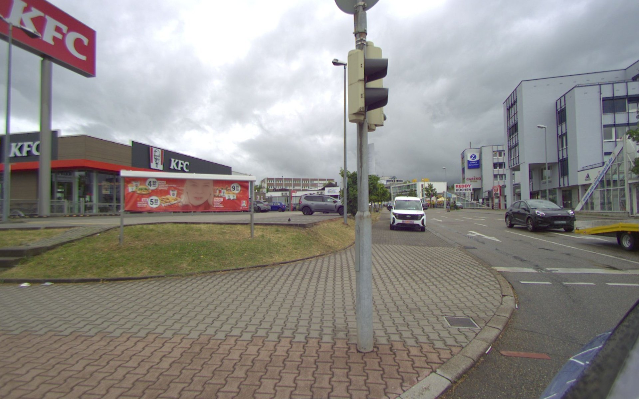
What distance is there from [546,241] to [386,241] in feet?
18.6

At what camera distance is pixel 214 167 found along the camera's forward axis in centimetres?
3858

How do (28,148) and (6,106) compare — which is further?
(28,148)

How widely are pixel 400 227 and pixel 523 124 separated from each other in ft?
121

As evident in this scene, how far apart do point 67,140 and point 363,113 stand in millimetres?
26104

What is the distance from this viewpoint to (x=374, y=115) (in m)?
3.43

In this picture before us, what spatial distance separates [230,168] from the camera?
1679 inches

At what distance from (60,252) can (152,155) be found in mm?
23506

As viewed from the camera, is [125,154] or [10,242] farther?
[125,154]

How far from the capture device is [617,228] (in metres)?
9.74

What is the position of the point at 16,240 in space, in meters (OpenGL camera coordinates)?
(-6.85, -1.00, -7.59)

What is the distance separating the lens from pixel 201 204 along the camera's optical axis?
854 cm

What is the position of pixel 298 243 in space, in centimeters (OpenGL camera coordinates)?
(-46, -127, -907)

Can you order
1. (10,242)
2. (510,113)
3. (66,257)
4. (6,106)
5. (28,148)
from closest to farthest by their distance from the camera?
(66,257) < (10,242) < (6,106) < (28,148) < (510,113)

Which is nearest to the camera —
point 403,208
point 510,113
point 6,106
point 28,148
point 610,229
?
point 610,229

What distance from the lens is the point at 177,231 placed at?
913 centimetres

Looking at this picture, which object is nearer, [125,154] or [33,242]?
[33,242]

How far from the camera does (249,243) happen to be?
8.25 meters

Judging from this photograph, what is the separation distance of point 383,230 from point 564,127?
38.6 m

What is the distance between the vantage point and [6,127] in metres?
12.4

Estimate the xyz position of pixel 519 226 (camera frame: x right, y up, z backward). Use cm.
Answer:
(1110, -161, -1792)

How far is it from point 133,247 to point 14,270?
1994mm

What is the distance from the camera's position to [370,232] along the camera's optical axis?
14.8m
